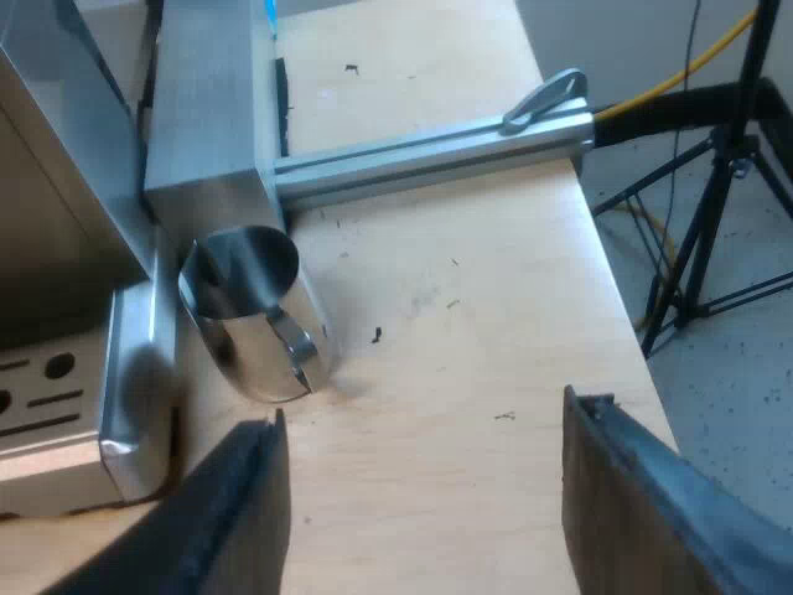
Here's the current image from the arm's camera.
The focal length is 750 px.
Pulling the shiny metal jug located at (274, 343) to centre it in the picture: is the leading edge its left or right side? right
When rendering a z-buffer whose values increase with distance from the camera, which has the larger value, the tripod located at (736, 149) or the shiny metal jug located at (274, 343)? the tripod
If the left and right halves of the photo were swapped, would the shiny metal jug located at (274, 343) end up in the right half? yes
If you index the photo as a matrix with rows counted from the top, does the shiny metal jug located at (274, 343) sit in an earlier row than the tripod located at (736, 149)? no
